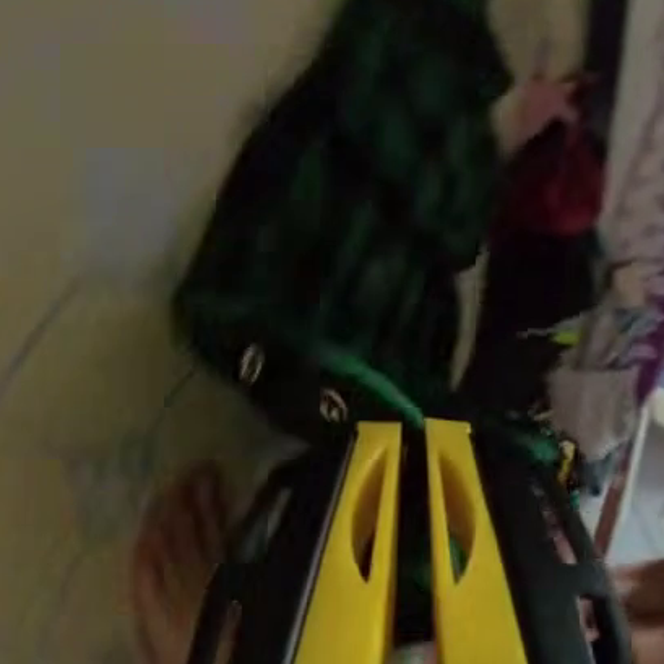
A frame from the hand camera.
camera-to-pixel (487, 306) distance (inches): 47.4
depth order pixel (590, 385) vs pixel (573, 72) - farther: pixel (590, 385)
depth to pixel (580, 164) (inches): 44.3
sensor-to-pixel (648, 184) distance (inches): 46.7
camera depth of pixel (526, 317) (inches): 47.2
pixel (590, 385) → pixel (580, 164) length (inches): 27.8
